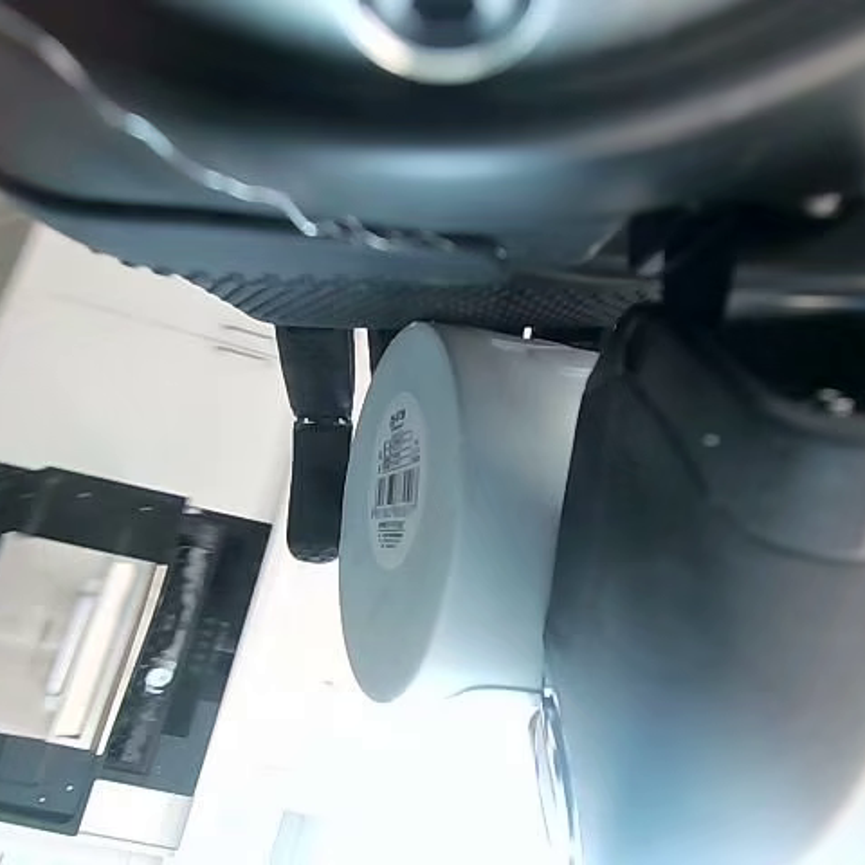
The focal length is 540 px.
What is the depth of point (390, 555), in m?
0.09
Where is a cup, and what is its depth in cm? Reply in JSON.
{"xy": [446, 521], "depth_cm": 7.0}
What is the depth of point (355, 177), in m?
0.05
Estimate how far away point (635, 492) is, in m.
0.05
